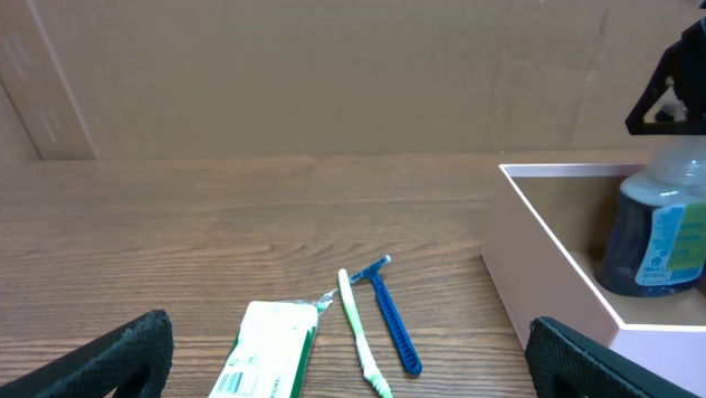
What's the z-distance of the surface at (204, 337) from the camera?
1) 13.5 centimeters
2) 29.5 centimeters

2

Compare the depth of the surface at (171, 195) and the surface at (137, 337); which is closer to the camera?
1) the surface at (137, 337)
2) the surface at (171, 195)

1

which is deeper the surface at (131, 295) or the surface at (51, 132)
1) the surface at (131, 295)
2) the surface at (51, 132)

2

